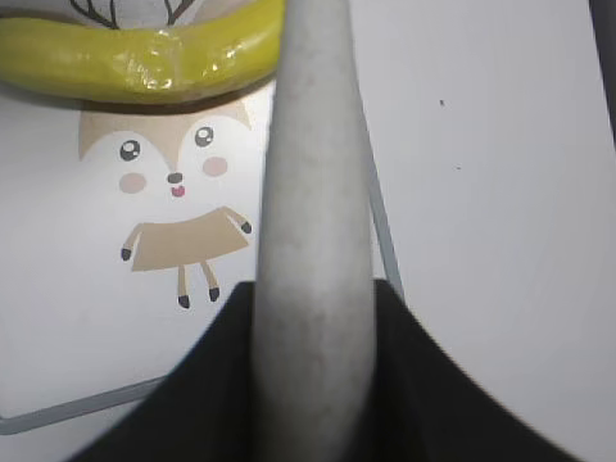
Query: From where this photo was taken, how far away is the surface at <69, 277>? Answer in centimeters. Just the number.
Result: 33.1
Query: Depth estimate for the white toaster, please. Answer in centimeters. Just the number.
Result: No white toaster in this image.
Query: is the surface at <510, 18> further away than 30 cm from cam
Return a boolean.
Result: True
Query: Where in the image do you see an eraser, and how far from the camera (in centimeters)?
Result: Not in frame.
